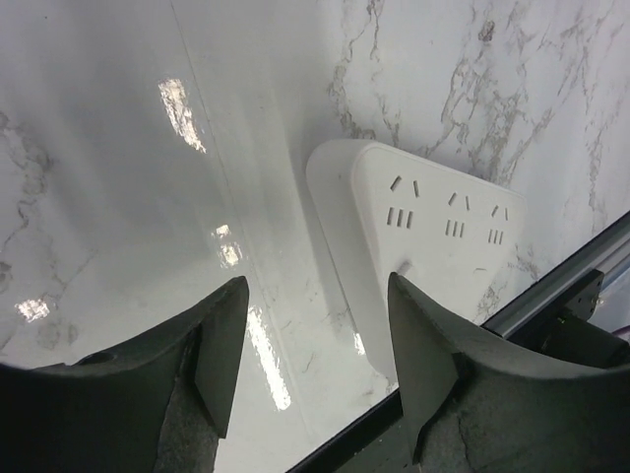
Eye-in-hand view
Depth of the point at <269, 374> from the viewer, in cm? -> About 20.9 cm from the camera.
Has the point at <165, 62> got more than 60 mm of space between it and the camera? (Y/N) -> Y
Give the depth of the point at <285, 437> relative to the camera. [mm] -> It's 237 mm away.
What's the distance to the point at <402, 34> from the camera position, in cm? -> About 17.6 cm.
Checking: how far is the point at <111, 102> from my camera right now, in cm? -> Estimated at 12.4 cm.
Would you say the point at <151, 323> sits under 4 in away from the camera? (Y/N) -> N
